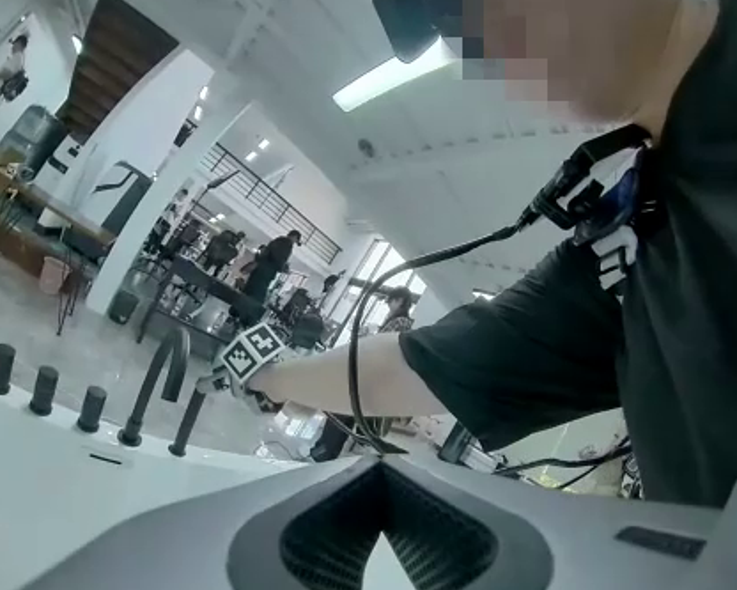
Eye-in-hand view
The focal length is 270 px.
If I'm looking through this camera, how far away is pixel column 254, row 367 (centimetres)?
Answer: ~42.9 centimetres
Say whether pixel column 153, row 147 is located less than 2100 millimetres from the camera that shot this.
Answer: no
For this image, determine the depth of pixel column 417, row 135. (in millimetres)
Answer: ~2344 millimetres
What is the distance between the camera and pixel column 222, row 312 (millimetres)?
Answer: ~2729 millimetres
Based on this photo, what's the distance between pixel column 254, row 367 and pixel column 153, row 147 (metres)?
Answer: ~4.661 metres
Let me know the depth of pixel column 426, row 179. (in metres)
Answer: ~2.852 metres
